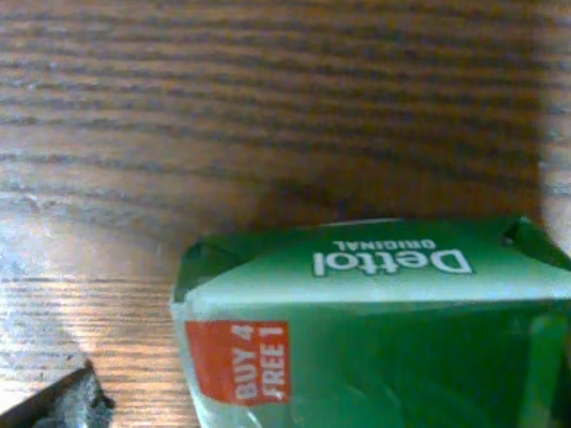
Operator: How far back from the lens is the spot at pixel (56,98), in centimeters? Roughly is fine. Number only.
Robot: 8
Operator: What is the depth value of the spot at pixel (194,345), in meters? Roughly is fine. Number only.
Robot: 0.06
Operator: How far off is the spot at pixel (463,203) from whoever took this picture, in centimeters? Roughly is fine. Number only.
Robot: 8
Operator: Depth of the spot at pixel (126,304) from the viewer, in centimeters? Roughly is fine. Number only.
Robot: 9
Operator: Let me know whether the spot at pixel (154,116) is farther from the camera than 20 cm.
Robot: no
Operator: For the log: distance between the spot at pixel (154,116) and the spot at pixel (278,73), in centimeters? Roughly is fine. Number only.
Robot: 2
